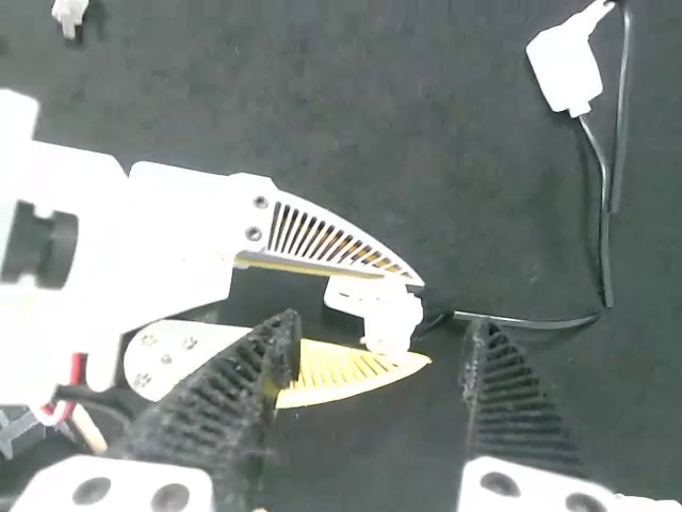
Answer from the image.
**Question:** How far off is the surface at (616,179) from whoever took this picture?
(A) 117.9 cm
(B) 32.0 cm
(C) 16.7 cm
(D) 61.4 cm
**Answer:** B

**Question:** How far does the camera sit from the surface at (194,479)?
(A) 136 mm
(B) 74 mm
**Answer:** B

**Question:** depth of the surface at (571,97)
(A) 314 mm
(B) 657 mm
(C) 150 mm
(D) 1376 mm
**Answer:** A

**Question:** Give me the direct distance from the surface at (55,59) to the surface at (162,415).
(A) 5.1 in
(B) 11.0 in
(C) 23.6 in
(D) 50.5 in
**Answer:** B

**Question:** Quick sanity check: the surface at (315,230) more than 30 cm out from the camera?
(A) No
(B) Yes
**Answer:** A

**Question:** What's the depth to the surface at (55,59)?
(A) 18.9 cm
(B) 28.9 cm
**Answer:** B

